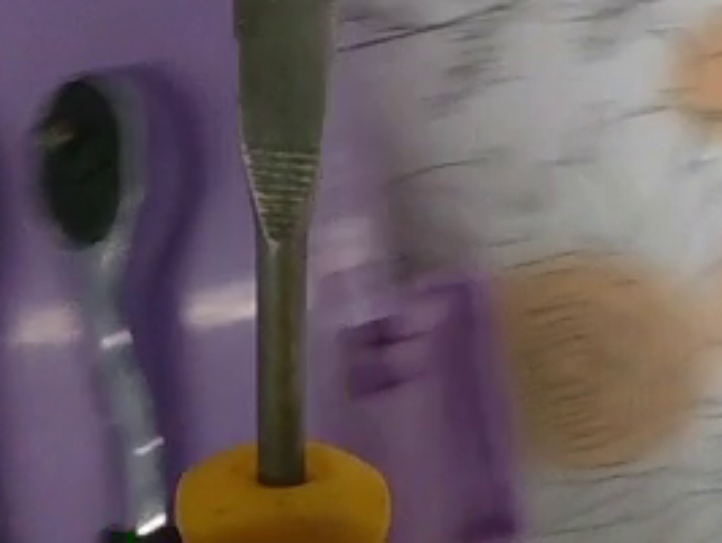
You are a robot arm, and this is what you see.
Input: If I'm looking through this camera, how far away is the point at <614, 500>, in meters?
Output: It's about 0.191 meters away.
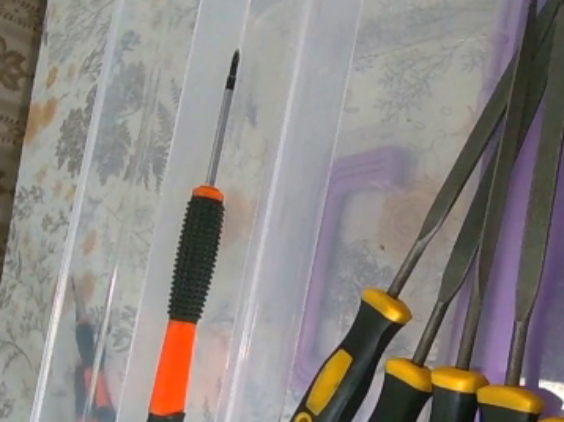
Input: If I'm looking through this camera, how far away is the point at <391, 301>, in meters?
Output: It's about 0.188 meters away.
